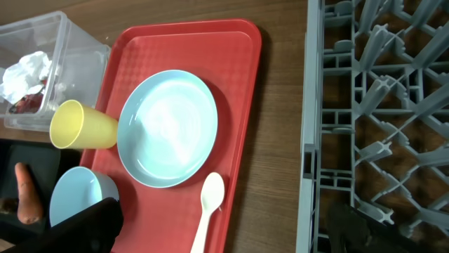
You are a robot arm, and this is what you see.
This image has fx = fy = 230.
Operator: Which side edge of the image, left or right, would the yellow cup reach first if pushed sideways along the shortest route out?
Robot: left
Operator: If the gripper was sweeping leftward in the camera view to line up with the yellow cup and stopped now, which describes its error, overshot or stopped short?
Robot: stopped short
